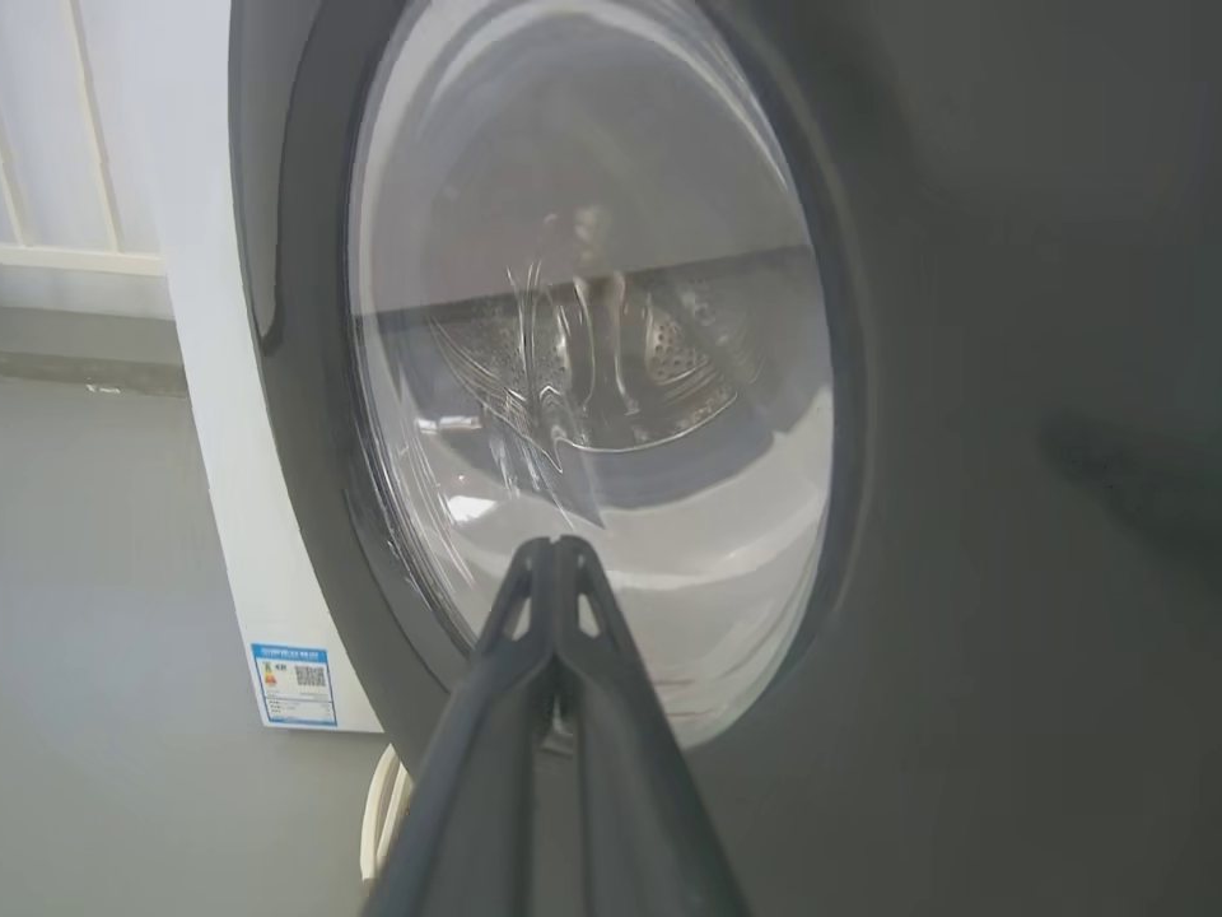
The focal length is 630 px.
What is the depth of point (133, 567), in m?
0.804
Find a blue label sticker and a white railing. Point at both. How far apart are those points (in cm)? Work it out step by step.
Blue label sticker: pixel (293, 670), depth ~ 56.0 cm
White railing: pixel (38, 252), depth ~ 117.4 cm
Gap in the image plane ~ 96.7 cm
Depth gap = 117.4 - 56.0 = 61.4 cm
Distance = sqrt(gap in the image plane**2 + depth gap**2) = sqrt(96.7**2 + 61.4**2) = 114.5 cm
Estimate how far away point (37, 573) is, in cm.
77.0
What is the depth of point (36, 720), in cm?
60.1
